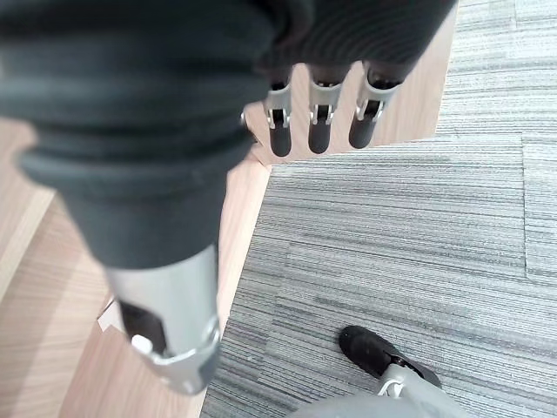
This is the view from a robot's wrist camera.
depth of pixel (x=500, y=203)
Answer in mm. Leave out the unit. 575
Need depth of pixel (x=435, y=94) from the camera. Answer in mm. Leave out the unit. 517
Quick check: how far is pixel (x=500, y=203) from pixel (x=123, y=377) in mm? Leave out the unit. 880
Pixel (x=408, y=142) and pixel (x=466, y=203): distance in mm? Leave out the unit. 214
